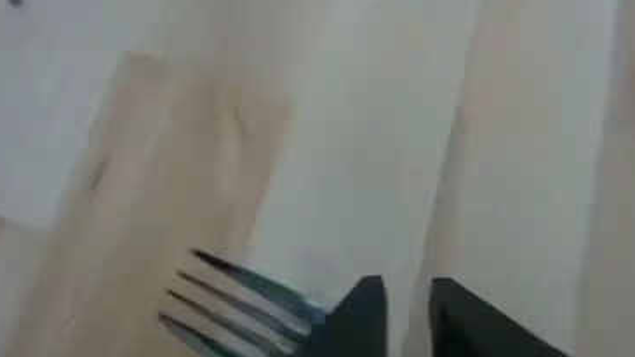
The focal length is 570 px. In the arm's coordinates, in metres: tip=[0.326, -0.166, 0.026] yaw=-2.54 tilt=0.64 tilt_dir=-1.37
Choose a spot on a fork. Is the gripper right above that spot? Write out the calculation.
Fork: pixel (274, 289)
Where the gripper would land: (362, 308)
Gap right in the picture ≈ -0.022 m
Gap up in the picture ≈ 0.004 m
Picture right, in the arm's axes = (cos(yaw), sin(yaw)) = (cos(-2.54), sin(-2.54)) = (-0.824, -0.566)
Picture up, in the arm's axes = (-sin(yaw), cos(yaw)) = (0.566, -0.824)
Move = gap right × picture right + gap up × picture up = -0.022 × (-0.824, -0.566) + 0.004 × (0.566, -0.824) = (0.020, 0.009) m
New position = tip + move = (0.326, -0.166) + (0.020, 0.009) = (0.346, -0.157) m
Length of the move = √(0.020² + 0.009²) = 0.022 m
Lined up (within 0.02 m)? 0.022 ≥ 0.02, so no
